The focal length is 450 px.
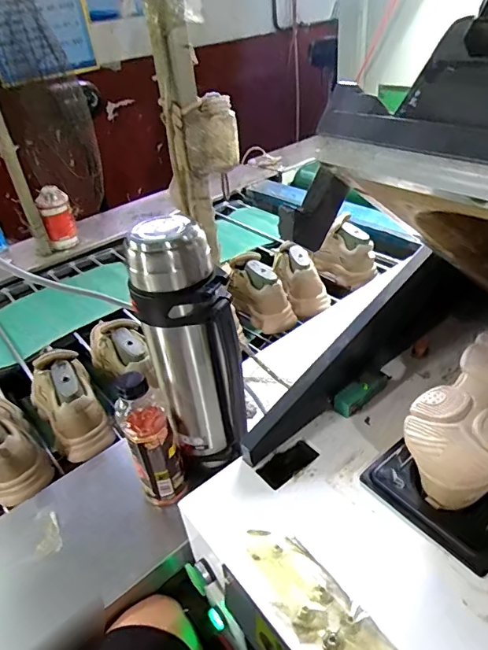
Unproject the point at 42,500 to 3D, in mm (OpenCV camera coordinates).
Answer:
(-314, 275, 709)

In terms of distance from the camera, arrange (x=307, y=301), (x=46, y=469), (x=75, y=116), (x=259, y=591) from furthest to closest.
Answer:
(x=75, y=116) > (x=307, y=301) > (x=46, y=469) > (x=259, y=591)

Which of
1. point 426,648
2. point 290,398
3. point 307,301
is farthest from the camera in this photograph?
point 307,301

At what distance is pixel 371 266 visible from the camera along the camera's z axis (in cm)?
115.1

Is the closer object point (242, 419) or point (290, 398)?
point (290, 398)

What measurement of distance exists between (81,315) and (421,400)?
0.870 metres

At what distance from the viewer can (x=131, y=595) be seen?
60.3 cm

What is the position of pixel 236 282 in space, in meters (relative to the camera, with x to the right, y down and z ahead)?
(-0.018, -0.101, 1.086)

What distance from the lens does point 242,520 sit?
50.3 cm

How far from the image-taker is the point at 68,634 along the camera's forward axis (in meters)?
0.568

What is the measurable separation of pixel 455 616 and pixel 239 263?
0.792 metres

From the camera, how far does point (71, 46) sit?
211.6cm

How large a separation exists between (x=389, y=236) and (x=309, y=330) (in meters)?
0.562

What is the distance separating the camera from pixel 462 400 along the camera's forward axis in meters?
0.493

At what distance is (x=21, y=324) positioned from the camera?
3.736 feet

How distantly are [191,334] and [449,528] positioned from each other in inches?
14.29

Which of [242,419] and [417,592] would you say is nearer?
[417,592]

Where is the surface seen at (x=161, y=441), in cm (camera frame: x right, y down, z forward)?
(-11.4, 16.2, 63.0)

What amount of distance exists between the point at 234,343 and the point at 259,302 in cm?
40.9

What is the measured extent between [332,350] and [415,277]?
0.541 ft

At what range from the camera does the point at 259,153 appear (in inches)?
72.59

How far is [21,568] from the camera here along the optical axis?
635mm

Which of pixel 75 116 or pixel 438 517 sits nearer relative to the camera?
pixel 438 517
